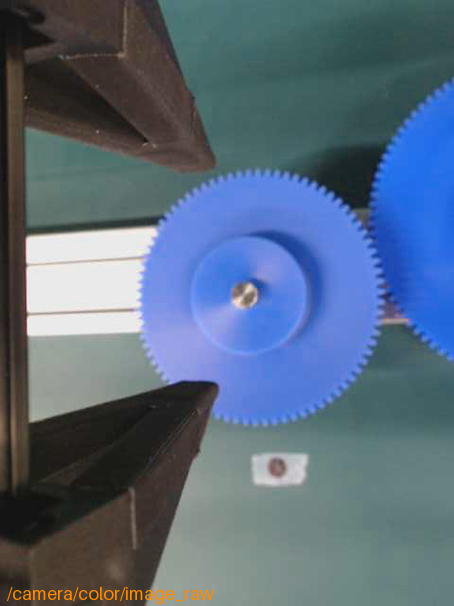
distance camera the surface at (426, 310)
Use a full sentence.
The camera sees the surface at (426, 310) at a depth of 29.4 centimeters.
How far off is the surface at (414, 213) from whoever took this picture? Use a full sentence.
The depth of the surface at (414, 213) is 30.1 centimeters.
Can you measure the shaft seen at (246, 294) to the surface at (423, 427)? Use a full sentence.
From the shaft seen at (246, 294) to the surface at (423, 427) it is 13.9 centimeters.
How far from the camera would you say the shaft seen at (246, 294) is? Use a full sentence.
Seen from the camera, the shaft seen at (246, 294) lies at a depth of 28.1 centimeters.
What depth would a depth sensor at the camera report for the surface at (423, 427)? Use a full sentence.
The distance from the camera to the surface at (423, 427) is 34.0 centimeters.
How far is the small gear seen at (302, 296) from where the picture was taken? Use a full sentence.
The camera sees the small gear seen at (302, 296) at a depth of 27.9 centimeters.
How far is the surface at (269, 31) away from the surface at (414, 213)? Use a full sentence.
The actual distance between the surface at (269, 31) and the surface at (414, 213) is close to 16.0 centimeters.
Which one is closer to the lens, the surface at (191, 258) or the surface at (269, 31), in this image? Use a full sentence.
Of the surface at (191, 258) and the surface at (269, 31), the one in front from the camera's view is the surface at (191, 258).
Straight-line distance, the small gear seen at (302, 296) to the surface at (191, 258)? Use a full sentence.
The small gear seen at (302, 296) and the surface at (191, 258) are 6.1 centimeters apart.
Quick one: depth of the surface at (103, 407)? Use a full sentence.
In camera coordinates, the surface at (103, 407) has a depth of 14.1 centimeters.
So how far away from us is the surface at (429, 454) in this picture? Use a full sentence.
The estimated depth of the surface at (429, 454) from the camera is 33.8 centimeters.
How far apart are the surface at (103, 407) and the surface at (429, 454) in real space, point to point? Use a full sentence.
The segment joining the surface at (103, 407) and the surface at (429, 454) has a length of 25.1 centimeters.
